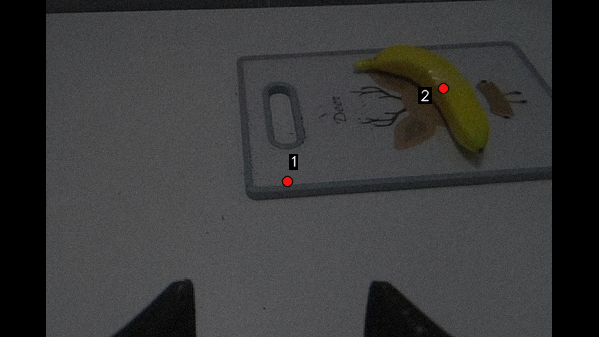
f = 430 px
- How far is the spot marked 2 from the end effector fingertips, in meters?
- Approximately 0.406m
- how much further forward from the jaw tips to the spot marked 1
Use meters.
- Approximately 0.298m
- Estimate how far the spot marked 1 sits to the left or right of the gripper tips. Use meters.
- Right 0.011m
